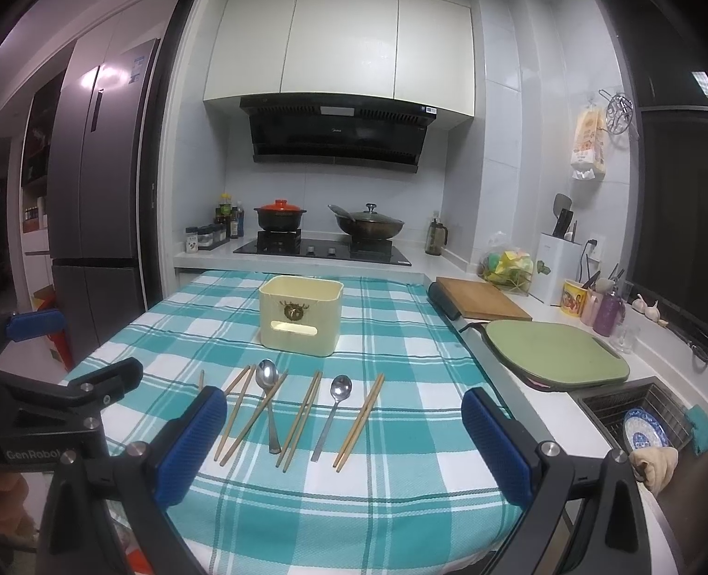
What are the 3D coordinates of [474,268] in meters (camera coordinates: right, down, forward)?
(0.512, -0.084, 1.143)

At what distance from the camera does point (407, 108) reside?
1046 millimetres

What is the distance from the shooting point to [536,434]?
0.317m

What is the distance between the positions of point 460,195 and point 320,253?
72.6 centimetres

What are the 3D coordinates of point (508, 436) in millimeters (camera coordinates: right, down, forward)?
(53, 50, 77)

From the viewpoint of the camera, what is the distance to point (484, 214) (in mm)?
1070

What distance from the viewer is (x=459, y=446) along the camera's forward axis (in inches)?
13.65

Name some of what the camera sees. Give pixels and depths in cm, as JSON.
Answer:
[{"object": "red-lidded pot", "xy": [280, 217], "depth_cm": 121.0}, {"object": "wok", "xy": [369, 226], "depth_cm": 118.0}]

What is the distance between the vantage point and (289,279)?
2.096ft

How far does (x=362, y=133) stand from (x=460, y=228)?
2.151ft

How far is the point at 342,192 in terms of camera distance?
59.23 inches

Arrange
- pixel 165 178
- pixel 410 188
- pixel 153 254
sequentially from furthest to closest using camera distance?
pixel 410 188 → pixel 153 254 → pixel 165 178

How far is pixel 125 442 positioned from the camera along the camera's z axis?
0.833 feet

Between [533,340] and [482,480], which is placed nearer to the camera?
[482,480]

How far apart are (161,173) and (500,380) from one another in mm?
1222

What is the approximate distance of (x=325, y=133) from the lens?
124.8 centimetres

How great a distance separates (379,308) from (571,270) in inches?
28.30

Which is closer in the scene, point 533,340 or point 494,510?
point 494,510
